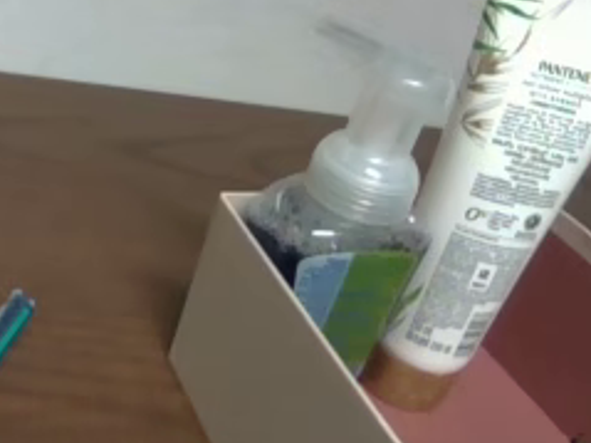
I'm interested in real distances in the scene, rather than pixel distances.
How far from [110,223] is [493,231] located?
0.22 m

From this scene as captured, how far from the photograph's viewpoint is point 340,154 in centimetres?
31.8

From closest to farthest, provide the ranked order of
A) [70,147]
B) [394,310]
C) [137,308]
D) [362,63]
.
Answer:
[394,310] < [137,308] < [70,147] < [362,63]

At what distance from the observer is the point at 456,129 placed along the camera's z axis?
34.3 centimetres

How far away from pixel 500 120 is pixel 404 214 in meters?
0.05

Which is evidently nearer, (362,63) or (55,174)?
(55,174)

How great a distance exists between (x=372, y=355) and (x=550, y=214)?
104 mm

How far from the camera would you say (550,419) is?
433 mm

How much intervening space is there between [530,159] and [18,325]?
0.746 ft

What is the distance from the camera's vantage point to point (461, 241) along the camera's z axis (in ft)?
1.17

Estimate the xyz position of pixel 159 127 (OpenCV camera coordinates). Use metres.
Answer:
(-0.101, -0.069, 0.585)

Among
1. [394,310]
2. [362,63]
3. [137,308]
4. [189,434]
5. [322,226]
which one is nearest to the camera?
[322,226]

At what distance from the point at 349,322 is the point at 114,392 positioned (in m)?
0.11

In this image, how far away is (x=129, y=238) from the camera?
1.491 feet

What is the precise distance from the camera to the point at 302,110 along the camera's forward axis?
696 mm

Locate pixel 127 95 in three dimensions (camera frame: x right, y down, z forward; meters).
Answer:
(-0.133, -0.099, 0.619)

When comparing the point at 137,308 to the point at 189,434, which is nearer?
the point at 189,434

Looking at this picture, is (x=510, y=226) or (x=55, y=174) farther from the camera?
(x=55, y=174)

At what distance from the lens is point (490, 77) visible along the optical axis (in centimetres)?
32.9

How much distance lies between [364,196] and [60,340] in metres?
0.16

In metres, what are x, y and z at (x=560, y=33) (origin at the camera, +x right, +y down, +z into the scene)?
(0.097, -0.071, 0.320)

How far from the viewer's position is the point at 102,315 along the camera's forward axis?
390 mm

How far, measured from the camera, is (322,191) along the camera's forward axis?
0.32 metres
